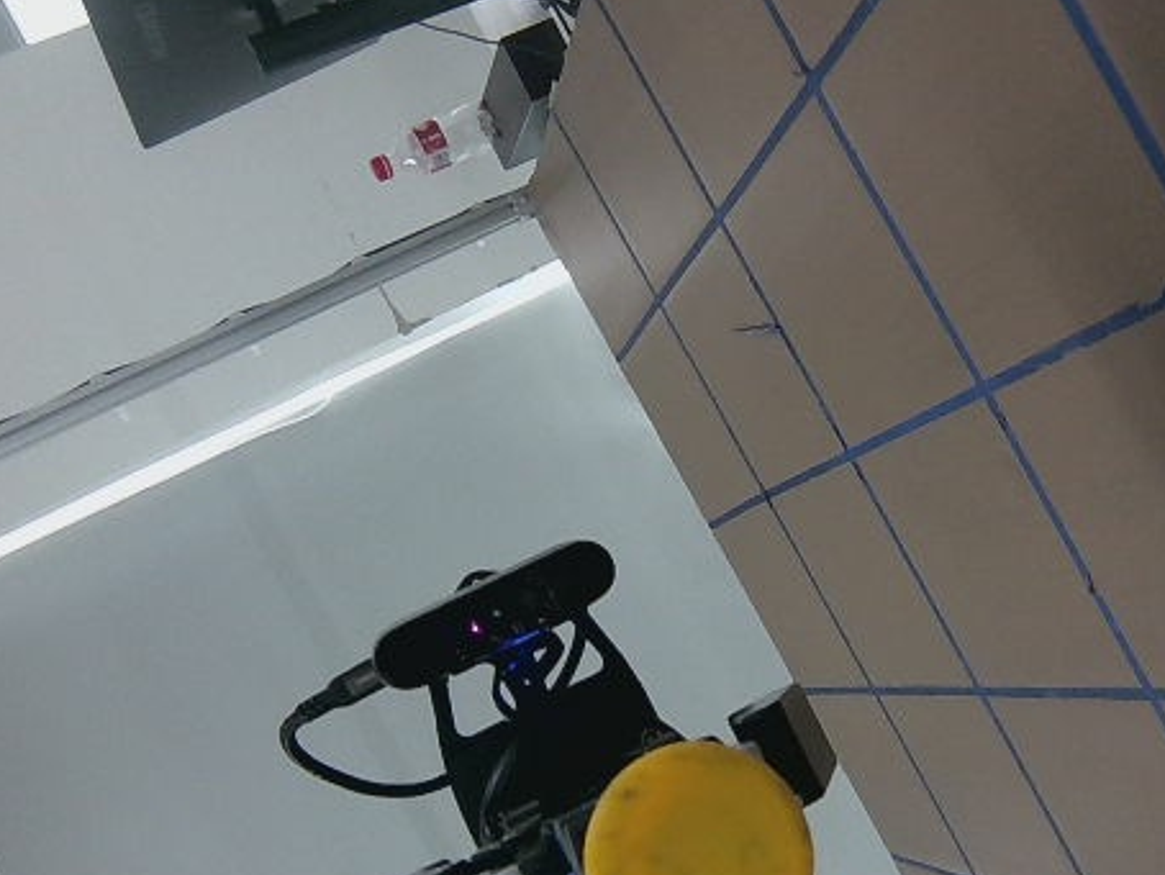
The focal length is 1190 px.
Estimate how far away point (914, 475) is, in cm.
96.4
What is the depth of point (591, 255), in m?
1.392
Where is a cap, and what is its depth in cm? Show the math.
Pixel: (701, 860)
Edge pixels: (583, 860), (814, 860)
Apparent span = 814 - 583 = 231 px
Real span ≈ 3.9 cm
Depth = focal length × real span / apparent span = 1190 × 3.9 / 231 = 20.1 cm
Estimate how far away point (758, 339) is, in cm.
110.0
